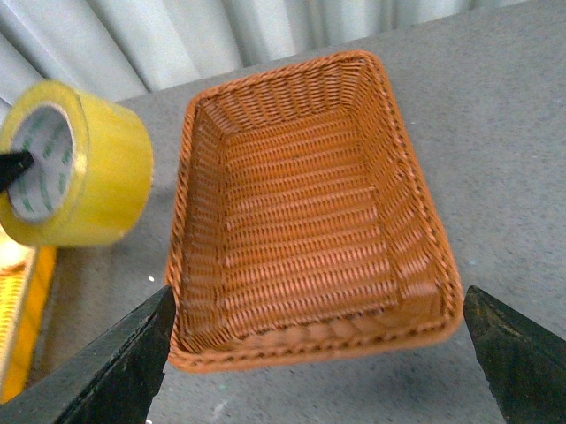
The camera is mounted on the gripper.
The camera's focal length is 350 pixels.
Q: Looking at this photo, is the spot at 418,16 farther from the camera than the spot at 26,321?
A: yes
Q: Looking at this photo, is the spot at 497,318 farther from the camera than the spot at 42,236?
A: no
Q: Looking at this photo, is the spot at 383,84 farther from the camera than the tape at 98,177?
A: yes
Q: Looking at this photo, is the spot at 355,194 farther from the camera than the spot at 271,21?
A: no
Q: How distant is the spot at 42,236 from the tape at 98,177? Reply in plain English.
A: The distance of the tape at 98,177 from the spot at 42,236 is about 0.057 meters.
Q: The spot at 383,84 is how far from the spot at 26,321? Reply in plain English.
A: Going straight from the spot at 26,321 to the spot at 383,84 covers 0.459 meters.
